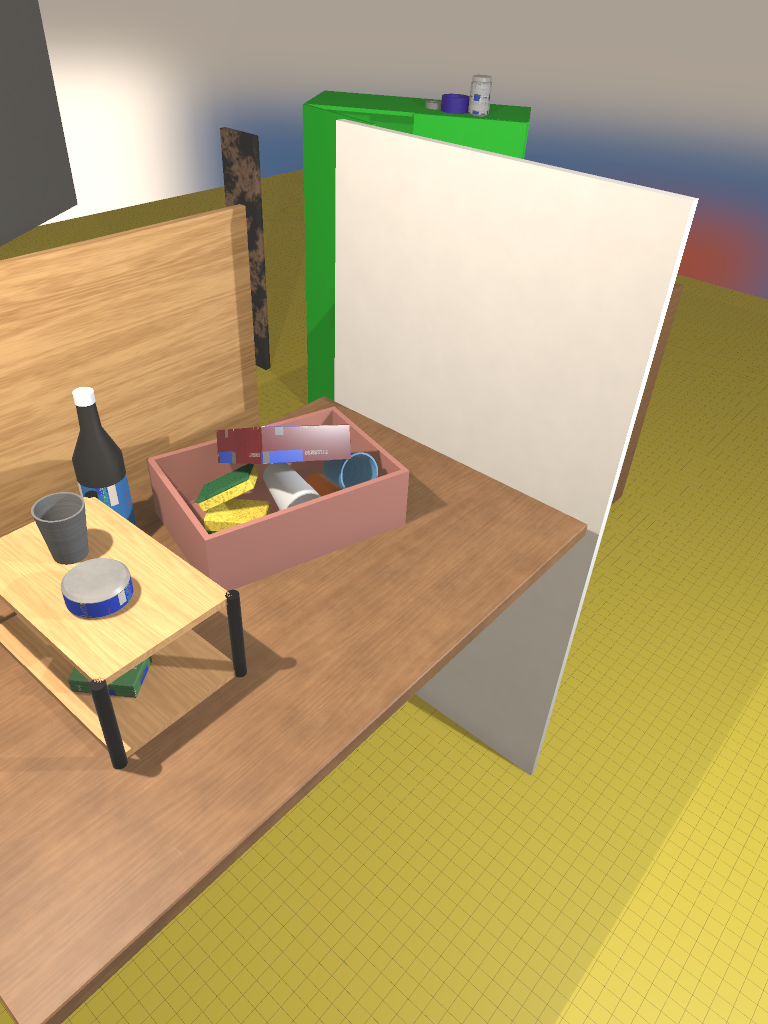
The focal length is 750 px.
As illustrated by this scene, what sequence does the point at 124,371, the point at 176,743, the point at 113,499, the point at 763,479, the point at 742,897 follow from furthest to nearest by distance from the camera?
the point at 763,479, the point at 742,897, the point at 124,371, the point at 113,499, the point at 176,743

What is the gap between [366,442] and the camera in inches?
54.99

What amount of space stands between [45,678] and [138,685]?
13.7cm

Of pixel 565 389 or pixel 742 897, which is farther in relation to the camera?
pixel 742 897

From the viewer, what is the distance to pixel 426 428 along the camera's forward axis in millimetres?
1655

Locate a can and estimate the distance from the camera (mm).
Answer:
(97, 588), 949 mm

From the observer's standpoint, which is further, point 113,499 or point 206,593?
point 113,499

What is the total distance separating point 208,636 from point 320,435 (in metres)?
0.37

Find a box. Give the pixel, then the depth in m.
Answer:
[284,444], 1.210 m

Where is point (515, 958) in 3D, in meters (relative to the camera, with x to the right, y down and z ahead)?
(0.282, 0.957, 1.608)

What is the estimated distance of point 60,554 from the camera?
1.02 metres

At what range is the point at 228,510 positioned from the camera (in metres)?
1.34

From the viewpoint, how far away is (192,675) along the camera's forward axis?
107.3cm

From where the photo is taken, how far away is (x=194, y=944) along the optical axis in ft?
5.25

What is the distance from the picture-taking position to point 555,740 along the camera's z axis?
6.742 feet

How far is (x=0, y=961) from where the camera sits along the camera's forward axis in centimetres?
77.9

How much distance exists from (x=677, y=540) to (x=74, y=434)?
2.13 m

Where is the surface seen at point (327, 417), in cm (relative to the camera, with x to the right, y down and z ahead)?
(-11.1, -18.6, 147.7)

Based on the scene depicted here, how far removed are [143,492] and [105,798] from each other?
648mm
